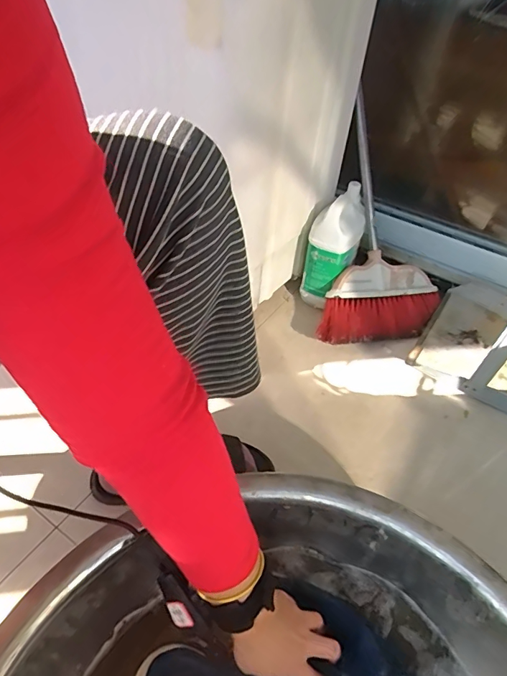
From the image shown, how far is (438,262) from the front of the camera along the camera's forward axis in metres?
1.077

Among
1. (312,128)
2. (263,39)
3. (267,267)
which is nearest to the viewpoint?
(263,39)

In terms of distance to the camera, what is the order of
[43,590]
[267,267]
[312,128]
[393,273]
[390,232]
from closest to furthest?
[43,590] → [312,128] → [267,267] → [393,273] → [390,232]

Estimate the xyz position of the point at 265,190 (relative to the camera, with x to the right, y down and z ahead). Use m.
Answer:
(0.020, -0.243, 0.736)

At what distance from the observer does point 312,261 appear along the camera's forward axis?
92.4cm

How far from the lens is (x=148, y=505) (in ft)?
1.020

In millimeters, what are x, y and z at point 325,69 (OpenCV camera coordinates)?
(117, -433, 722)

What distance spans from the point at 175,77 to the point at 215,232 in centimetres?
43.9

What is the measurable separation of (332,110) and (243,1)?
11.13 inches

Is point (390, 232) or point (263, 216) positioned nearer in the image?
point (263, 216)

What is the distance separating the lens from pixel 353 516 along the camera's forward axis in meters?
0.504

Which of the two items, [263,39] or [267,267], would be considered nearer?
[263,39]

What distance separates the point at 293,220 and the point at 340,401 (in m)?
0.349

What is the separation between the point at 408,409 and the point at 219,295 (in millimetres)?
529

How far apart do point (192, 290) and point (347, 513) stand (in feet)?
1.005

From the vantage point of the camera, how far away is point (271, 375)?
86.8 cm

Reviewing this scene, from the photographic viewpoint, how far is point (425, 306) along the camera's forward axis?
0.951 metres

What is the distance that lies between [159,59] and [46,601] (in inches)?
28.92

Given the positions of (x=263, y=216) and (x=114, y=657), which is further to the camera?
(x=263, y=216)

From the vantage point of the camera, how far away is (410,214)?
1.075 metres

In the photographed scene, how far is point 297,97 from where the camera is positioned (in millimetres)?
680

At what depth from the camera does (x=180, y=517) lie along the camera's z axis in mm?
313

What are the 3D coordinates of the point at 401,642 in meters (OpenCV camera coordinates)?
(0.166, 0.342, 0.501)
